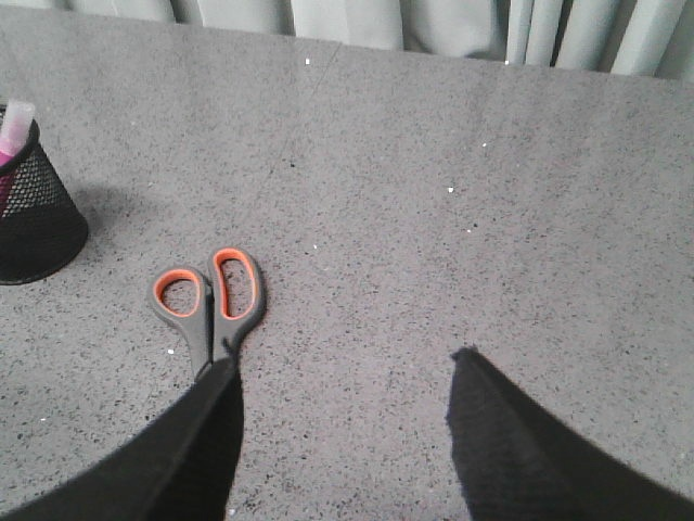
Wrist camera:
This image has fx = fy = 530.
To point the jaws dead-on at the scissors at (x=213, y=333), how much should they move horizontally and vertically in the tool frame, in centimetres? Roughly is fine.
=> You'd move 9 cm to the left and 11 cm down.
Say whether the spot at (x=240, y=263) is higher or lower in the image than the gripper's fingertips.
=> In the image, the spot at (x=240, y=263) appears higher than the gripper's fingertips.
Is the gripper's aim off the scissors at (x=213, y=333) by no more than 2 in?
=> no
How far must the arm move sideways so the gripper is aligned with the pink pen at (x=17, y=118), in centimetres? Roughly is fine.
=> Approximately 22 cm to the left.
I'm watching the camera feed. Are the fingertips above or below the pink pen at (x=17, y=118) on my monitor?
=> In the image, the fingertips are below the pink pen at (x=17, y=118).
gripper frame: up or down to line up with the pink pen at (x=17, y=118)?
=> In the end effector's frame, the vertical direction toward the pink pen at (x=17, y=118) is up.
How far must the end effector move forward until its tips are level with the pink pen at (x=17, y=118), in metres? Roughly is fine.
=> I'd say 0.27 m.
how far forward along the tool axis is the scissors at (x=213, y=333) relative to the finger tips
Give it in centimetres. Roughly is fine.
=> It's 21 cm.
